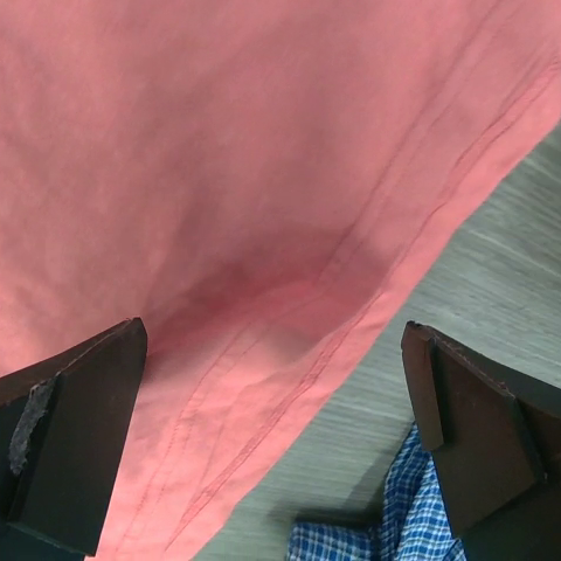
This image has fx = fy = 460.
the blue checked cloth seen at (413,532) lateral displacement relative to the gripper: Right 2.4 inches
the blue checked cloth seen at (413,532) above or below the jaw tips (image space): Below
